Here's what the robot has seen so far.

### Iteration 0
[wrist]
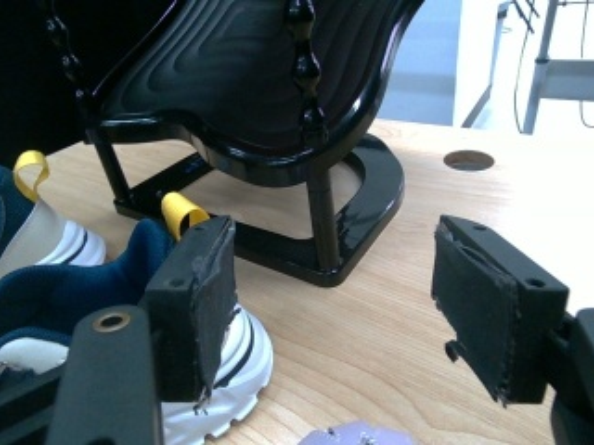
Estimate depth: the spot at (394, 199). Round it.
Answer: approx. 35 cm
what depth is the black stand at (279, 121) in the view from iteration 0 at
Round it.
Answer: approx. 26 cm

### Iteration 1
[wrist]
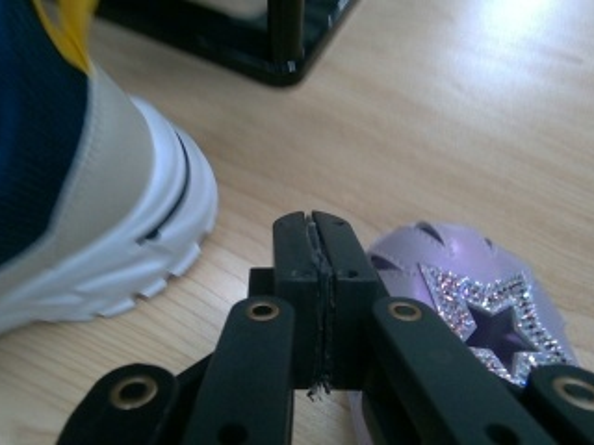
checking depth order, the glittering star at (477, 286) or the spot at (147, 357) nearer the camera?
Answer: the glittering star at (477, 286)

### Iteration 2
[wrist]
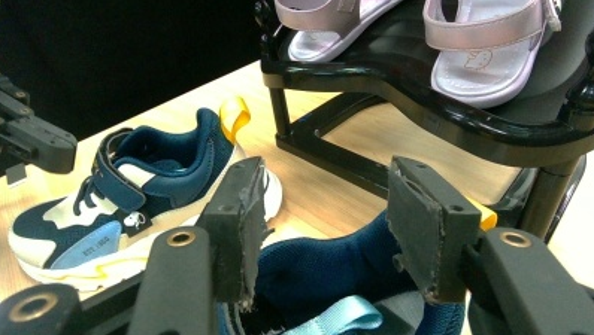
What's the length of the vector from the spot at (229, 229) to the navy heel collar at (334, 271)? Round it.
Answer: approx. 10 cm
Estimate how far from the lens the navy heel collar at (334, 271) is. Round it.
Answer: approx. 16 cm
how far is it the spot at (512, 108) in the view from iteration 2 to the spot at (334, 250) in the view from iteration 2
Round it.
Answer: approx. 13 cm
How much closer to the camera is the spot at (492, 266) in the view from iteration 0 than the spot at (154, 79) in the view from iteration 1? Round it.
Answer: 13 cm
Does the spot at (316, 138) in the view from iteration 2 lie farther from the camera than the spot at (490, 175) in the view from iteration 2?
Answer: yes
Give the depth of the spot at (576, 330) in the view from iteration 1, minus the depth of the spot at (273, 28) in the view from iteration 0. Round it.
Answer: -18 cm
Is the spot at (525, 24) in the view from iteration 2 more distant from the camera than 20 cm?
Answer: no
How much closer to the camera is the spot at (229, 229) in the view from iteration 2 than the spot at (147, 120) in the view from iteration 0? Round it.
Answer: 24 cm
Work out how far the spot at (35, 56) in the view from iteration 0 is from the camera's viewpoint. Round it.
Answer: approx. 109 cm
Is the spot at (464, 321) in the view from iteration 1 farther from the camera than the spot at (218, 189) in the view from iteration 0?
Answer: no
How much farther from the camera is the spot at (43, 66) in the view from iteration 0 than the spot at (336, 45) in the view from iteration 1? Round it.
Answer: 88 cm
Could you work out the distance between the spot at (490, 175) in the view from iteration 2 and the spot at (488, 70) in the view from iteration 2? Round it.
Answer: approx. 14 cm
